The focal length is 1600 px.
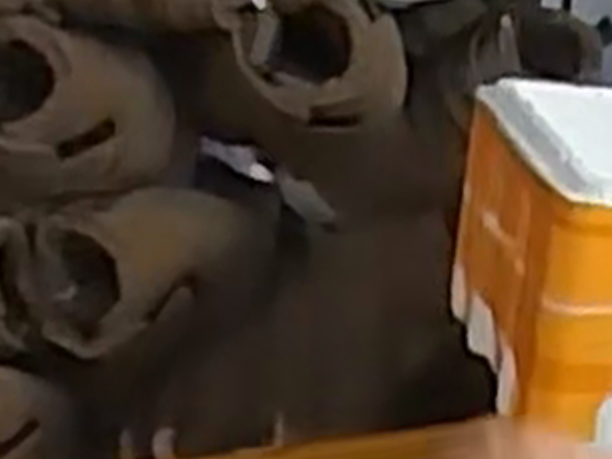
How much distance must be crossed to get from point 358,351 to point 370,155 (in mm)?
171

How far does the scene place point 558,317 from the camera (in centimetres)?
83.0

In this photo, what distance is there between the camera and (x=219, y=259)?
3.971 feet

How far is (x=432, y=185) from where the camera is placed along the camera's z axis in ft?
4.521

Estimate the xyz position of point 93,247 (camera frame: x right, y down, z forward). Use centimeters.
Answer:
(-14.8, 1.2, 117.7)

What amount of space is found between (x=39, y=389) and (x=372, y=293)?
0.299 metres

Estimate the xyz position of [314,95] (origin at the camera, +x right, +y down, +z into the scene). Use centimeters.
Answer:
(0.6, -9.3, 111.7)

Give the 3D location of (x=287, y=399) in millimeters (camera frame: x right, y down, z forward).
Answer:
(-14, 147, 1411)

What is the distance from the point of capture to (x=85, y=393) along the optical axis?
129.3 cm

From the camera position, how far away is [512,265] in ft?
3.006

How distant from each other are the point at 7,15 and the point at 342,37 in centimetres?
23.0

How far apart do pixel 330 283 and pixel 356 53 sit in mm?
337

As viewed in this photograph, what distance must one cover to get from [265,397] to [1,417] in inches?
11.38

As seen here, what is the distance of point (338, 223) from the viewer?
1.400m

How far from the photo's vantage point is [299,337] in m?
1.420

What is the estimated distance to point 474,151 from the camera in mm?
1067

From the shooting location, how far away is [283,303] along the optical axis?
4.677 feet
